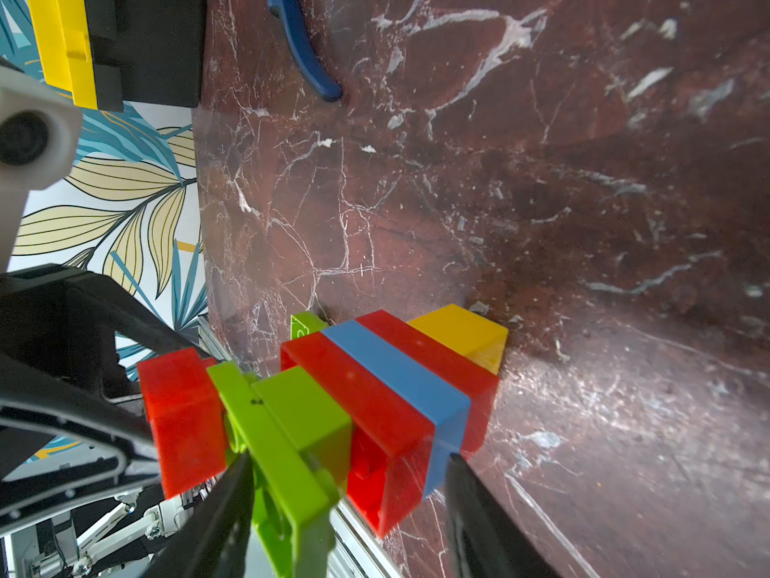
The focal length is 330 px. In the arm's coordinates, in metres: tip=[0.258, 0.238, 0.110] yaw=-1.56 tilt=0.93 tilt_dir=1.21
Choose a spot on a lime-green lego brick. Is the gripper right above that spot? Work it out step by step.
Lime-green lego brick: pixel (315, 424)
Where the gripper would land: (351, 468)
Error right in the image ~ -0.006 m
Error up in the image ~ 0.013 m
Image right, in the arm's axes = (cos(yaw), sin(yaw)) = (cos(-1.56), sin(-1.56)) = (0.011, -1.000)
Image up, in the arm's axes = (-sin(yaw), cos(yaw)) = (1.000, 0.011)
Move = error right * image right + error up * image up = -0.006 * (0.011, -1.000) + 0.013 * (1.000, 0.011) = (0.013, 0.006) m
Target = tip + move = (0.258, 0.238) + (0.013, 0.006) = (0.271, 0.244) m
Length of the move = sqrt(0.013**2 + 0.006**2) = 0.014 m
Lined up (within 0.02 m)? 0.014 < 0.02, so yes
